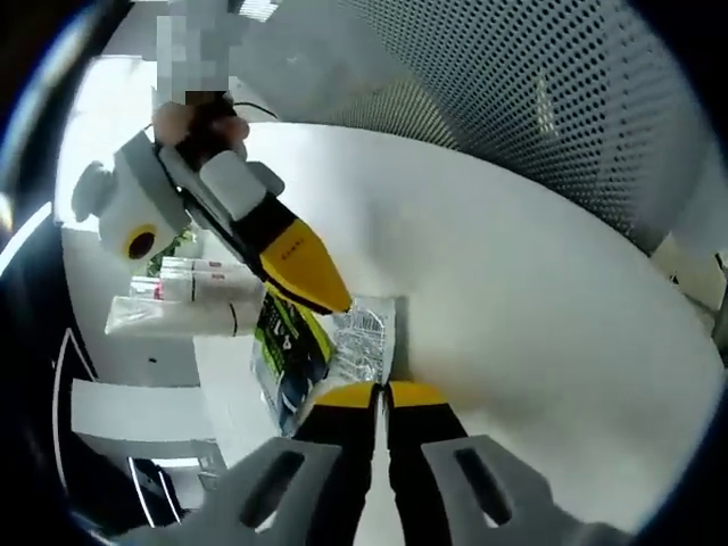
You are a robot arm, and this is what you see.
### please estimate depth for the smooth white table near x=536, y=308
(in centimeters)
Its depth is about 7.8 centimeters.

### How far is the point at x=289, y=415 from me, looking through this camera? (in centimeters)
19.3 centimeters or so.

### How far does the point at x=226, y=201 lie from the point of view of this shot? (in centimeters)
I'd say 8.5 centimeters.

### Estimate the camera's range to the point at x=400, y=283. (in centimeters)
Looks like 12.6 centimeters.

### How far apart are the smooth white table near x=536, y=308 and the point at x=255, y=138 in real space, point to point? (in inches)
About 20.2 inches apart.

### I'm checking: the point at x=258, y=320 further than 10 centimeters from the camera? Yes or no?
yes

